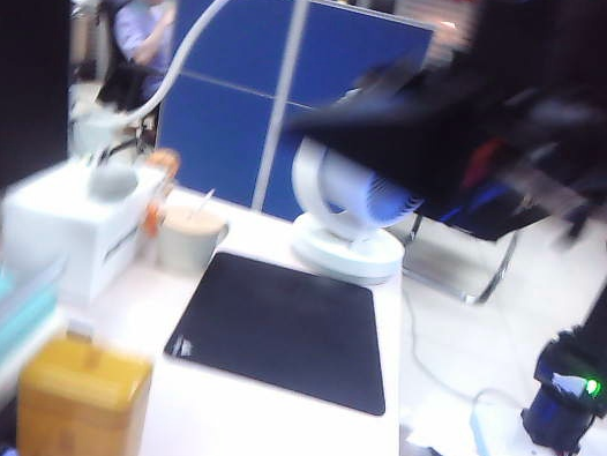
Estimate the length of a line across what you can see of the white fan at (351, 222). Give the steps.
True span ≈ 22.9 cm
Endpoints: (295, 194), (403, 248)
Apparent span = √((403 − 295)² + (248 − 194)²) = 121 px
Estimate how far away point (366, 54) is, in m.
2.422
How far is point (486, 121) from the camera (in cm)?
23.0
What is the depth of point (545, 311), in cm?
287.3
